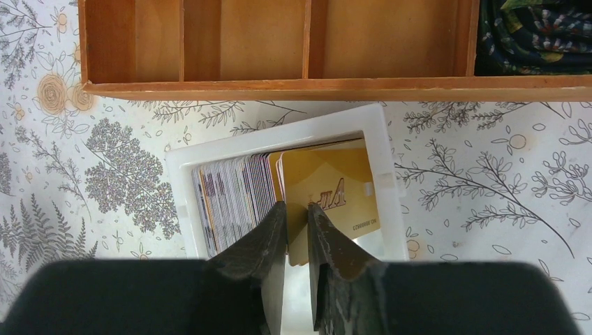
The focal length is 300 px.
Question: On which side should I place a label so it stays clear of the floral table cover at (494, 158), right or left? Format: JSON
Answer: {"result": "left"}

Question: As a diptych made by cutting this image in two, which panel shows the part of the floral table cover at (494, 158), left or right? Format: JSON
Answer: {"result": "right"}

